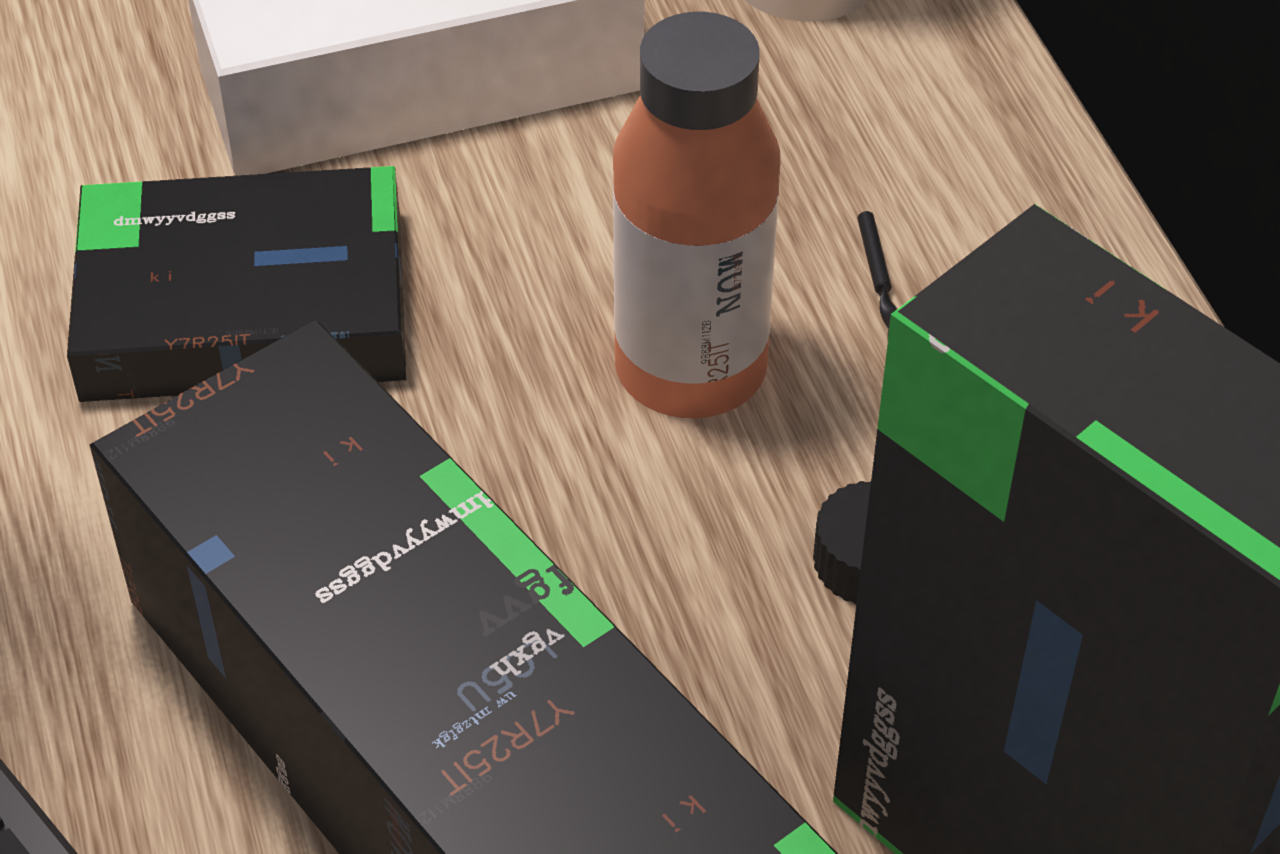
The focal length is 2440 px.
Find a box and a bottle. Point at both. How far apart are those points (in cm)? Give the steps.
Box: at (231, 276), depth ≈ 69.2 cm
Bottle: at (695, 221), depth ≈ 62.6 cm
Offset in the image plane ≈ 13.0 cm
Depth offset = 69.2 - 62.6 = 6.6 cm
Total distance = sqrt(offset in the image plane^2 + depth offset^2) = sqrt(13.0^2 + 6.6^2) = 14.6 cm
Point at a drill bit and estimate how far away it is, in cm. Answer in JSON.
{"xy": [876, 264], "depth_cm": 71.7}
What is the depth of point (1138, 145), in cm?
143.6
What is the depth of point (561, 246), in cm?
72.9
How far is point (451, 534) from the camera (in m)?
0.575
